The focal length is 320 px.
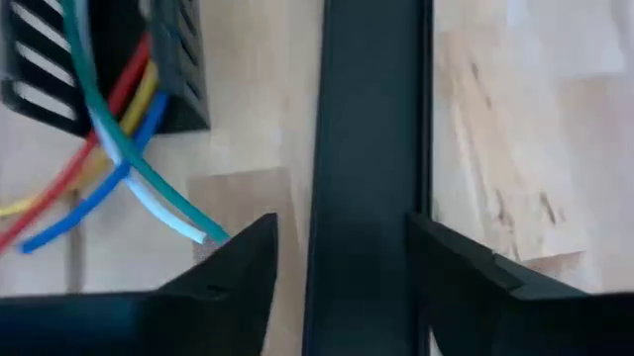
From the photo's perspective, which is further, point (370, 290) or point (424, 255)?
point (370, 290)

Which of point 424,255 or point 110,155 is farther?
point 110,155

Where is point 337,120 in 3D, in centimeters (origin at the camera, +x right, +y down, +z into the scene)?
(1.0, -2.6, 14.7)

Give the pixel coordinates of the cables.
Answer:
(109, 148)

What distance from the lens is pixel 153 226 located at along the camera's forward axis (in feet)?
0.431

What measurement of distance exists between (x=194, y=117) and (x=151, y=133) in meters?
0.020

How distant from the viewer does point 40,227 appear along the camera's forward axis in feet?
0.421

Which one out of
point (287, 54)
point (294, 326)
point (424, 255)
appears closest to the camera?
point (424, 255)

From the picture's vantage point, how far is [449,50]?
0.520 feet

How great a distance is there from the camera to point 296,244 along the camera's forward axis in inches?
5.28

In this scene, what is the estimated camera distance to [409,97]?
151mm

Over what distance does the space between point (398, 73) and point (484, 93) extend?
44mm

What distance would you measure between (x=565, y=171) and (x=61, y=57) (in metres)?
0.223

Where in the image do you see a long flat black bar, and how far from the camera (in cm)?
(371,129), 14.7 cm

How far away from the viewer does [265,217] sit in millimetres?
99

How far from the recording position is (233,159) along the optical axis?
14.0 centimetres

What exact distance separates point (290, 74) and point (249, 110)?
26 millimetres

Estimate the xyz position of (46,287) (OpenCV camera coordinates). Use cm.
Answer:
(-10.6, 4.3, 12.4)

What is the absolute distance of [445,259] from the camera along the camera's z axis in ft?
0.257
